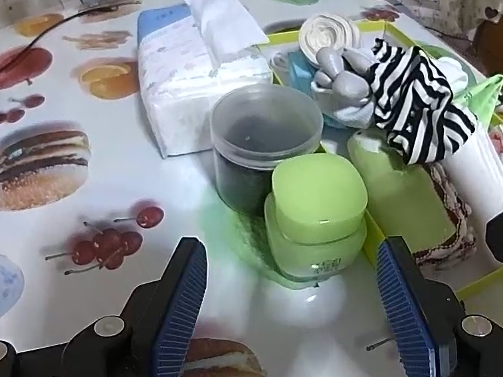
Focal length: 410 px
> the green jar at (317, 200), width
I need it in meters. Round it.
I'd put it at 0.05 meters.
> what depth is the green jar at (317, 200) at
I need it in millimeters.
Maybe 203 millimeters.
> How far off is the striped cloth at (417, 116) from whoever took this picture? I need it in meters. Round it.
Roughly 0.25 meters from the viewpoint.
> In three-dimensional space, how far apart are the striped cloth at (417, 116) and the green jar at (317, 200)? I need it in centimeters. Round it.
Roughly 9 centimeters.
